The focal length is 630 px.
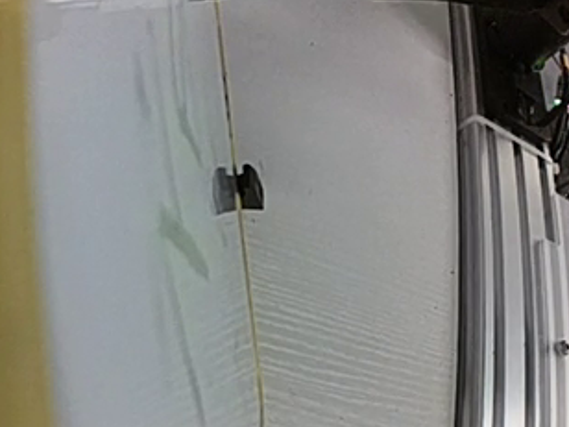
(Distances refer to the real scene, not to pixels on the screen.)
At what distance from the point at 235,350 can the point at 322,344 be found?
2.07 inches

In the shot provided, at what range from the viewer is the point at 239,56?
389 millimetres

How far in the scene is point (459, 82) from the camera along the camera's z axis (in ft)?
1.668

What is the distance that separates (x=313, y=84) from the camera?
410 millimetres

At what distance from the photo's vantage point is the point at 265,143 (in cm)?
36.8

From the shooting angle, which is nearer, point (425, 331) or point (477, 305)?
point (425, 331)

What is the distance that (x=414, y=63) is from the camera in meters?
0.480

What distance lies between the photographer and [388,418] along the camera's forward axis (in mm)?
326

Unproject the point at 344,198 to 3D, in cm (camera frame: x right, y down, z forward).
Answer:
(3.6, -0.9, 37.9)

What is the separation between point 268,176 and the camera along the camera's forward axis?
0.358 m

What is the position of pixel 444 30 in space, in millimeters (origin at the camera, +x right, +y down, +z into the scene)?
(140, -161, 526)

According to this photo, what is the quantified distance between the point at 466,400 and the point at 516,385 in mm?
38

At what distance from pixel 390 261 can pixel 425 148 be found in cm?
10.5

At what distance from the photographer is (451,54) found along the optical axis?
1.708ft

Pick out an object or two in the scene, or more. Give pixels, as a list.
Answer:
- board [124, 191]

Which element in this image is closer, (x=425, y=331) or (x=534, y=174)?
(x=425, y=331)

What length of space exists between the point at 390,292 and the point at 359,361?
0.051 m

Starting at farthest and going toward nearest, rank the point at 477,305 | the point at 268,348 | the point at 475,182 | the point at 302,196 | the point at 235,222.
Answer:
1. the point at 475,182
2. the point at 477,305
3. the point at 302,196
4. the point at 235,222
5. the point at 268,348
